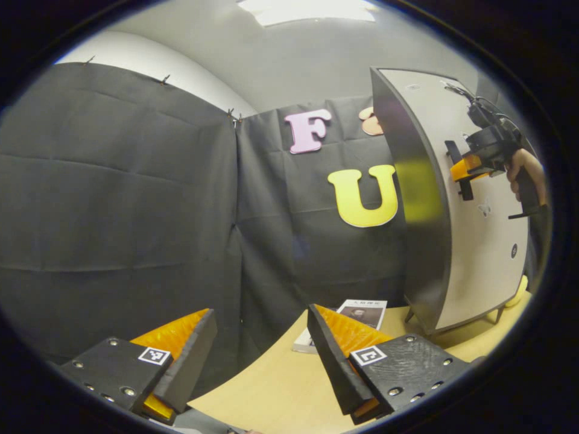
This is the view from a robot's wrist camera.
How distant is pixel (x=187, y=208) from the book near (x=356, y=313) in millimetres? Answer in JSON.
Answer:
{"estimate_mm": 814}
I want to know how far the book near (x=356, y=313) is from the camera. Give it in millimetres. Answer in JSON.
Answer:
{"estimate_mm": 560}
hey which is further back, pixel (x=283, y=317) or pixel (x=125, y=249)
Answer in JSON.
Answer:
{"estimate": "pixel (x=283, y=317)"}
